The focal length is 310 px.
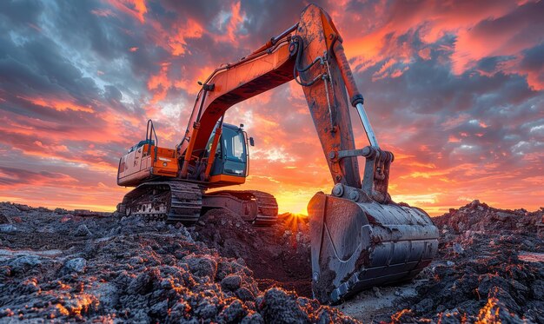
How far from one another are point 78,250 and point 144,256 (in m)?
1.62

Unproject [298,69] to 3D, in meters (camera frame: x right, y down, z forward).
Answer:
(0.45, -1.56, 5.32)

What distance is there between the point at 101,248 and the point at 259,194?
18.5 feet

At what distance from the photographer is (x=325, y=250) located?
3.90 m

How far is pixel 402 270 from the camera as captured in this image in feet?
13.1

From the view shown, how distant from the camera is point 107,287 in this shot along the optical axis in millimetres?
2303

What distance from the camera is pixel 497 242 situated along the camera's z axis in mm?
7344

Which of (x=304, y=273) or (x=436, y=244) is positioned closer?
(x=436, y=244)

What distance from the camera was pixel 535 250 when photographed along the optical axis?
6.99m

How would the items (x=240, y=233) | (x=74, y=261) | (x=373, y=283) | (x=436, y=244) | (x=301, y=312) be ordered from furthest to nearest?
1. (x=240, y=233)
2. (x=436, y=244)
3. (x=373, y=283)
4. (x=74, y=261)
5. (x=301, y=312)

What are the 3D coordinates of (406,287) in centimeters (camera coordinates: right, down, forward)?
(179, 168, 419)

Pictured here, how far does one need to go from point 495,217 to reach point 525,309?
388 inches

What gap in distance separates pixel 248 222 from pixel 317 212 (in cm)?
501

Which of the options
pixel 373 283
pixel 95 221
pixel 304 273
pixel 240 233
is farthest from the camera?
pixel 95 221

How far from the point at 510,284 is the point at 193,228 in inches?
254

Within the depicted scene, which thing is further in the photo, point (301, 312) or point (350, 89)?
point (350, 89)

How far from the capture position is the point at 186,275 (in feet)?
8.56

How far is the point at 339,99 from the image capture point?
15.7ft

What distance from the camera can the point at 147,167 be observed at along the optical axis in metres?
9.00

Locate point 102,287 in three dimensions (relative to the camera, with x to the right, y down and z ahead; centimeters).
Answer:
(-123, 92, 229)

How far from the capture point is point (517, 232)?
362 inches

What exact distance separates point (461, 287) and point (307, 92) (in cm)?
344
